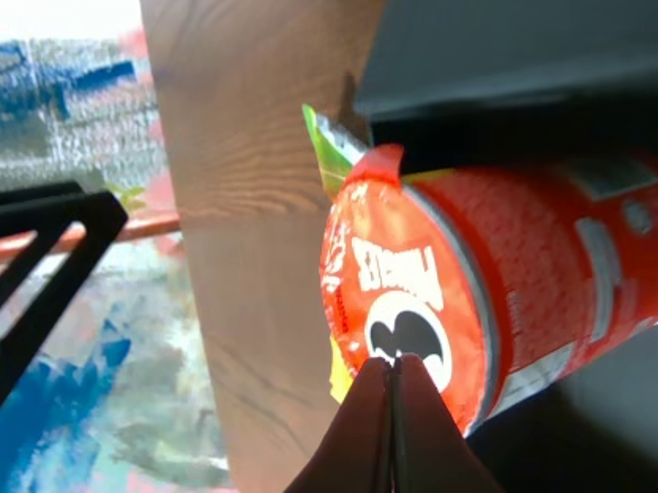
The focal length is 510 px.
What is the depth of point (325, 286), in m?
0.160
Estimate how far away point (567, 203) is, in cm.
13.1
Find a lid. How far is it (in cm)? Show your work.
Location: (398, 278)
Edges: (342, 190), (470, 427)
Span in pixels = √((470 − 342)² + (427 − 190)²) = 269 px
True span ≈ 6.7 cm
Distance = focal length × true span ÷ span in pixels = 510 × 6.7 ÷ 269 = 12.7 cm
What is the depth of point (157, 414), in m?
1.018
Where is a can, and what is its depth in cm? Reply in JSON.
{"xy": [500, 270], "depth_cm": 11.1}
